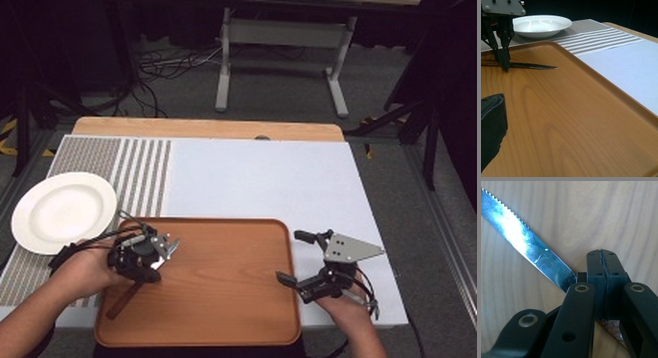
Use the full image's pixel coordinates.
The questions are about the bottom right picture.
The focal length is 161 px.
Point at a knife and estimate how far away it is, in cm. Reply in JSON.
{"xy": [521, 236], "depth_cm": 10.3}
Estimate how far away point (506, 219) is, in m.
0.101
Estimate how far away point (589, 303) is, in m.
0.064
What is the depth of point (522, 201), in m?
0.101
